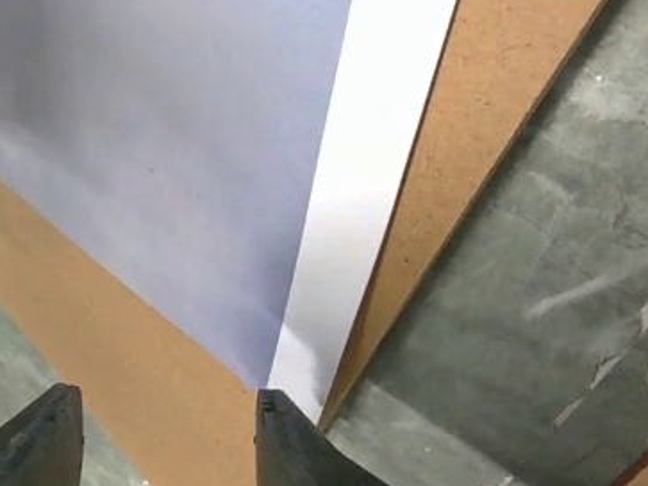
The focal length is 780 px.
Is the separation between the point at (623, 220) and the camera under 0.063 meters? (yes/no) no
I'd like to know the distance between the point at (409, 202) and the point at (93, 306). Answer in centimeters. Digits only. 11.6
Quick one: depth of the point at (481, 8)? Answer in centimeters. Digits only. 10.8
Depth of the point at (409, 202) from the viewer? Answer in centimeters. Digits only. 12.8
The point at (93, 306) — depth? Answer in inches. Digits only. 8.3
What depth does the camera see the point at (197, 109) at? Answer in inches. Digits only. 5.9
